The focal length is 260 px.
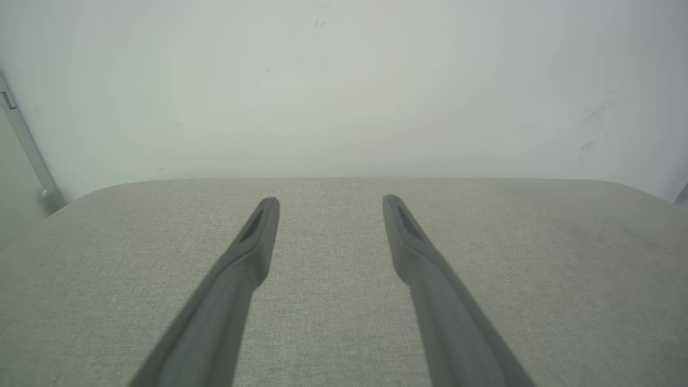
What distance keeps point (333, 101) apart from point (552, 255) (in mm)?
473

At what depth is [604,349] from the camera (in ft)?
0.69

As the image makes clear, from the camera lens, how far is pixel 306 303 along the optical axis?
23.4 centimetres

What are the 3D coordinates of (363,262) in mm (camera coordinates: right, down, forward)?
(20, 81, 280)

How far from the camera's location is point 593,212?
40.1 cm

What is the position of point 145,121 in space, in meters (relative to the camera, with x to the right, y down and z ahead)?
(-0.441, -0.144, 0.574)

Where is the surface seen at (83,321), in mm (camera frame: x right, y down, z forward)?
(-218, 113, 207)

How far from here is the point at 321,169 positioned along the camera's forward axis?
0.66m

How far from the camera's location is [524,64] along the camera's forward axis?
58.9 cm

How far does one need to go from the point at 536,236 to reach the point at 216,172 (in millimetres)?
652

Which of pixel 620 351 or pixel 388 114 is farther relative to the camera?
pixel 388 114

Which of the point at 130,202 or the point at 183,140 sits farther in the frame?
the point at 183,140

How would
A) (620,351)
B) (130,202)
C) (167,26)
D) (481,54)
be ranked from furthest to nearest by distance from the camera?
(481,54) > (167,26) > (130,202) > (620,351)

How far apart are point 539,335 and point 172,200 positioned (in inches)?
18.17

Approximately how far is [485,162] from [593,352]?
1.837 feet

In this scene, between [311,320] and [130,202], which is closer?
[311,320]

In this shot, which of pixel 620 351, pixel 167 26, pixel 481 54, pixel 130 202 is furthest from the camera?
pixel 481 54

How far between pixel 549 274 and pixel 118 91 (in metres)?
0.80

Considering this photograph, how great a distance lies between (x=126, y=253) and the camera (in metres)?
0.28

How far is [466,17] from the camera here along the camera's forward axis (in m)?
0.53

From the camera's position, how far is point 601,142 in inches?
28.00

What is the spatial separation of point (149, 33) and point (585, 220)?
2.684 ft

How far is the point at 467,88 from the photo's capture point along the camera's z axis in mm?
601
